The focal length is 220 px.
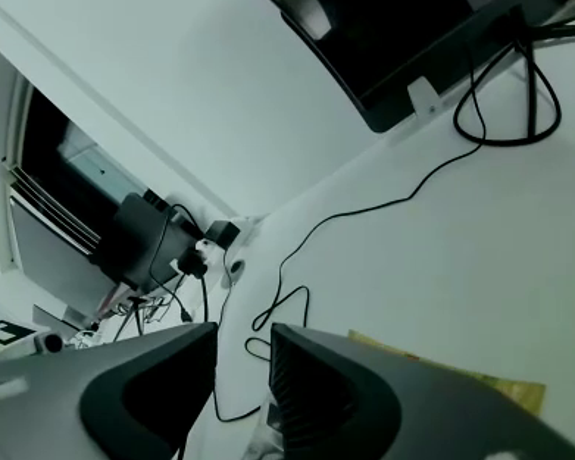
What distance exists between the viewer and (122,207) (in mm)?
434

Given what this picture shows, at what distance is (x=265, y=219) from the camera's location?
469 millimetres

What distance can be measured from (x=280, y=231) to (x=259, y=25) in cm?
37.6

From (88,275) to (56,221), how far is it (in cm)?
81.8

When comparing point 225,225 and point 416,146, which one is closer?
point 416,146

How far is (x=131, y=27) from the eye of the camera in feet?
0.903

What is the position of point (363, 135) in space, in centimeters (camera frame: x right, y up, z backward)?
(14.8, 17.4, -39.9)

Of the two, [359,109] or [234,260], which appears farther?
[234,260]

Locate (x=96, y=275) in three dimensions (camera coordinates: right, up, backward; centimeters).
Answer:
(-47.2, -12.2, -42.6)

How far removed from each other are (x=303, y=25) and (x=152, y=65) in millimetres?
361

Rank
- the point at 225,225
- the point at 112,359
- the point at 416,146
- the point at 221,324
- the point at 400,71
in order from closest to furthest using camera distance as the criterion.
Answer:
the point at 112,359, the point at 400,71, the point at 416,146, the point at 221,324, the point at 225,225

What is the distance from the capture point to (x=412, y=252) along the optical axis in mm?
209

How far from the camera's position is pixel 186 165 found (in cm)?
47.3

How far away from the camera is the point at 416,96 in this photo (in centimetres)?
28.6

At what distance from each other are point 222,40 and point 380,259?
440 millimetres

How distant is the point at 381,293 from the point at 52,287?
1.023 metres

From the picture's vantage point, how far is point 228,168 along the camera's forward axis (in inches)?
18.74

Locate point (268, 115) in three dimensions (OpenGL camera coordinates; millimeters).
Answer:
(-32, 224, -404)

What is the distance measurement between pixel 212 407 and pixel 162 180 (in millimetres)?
484

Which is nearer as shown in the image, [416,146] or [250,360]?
[250,360]

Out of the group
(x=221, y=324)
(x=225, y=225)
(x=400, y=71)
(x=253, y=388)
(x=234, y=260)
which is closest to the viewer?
(x=400, y=71)

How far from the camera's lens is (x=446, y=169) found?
0.235 metres

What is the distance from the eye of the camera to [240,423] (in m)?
0.189
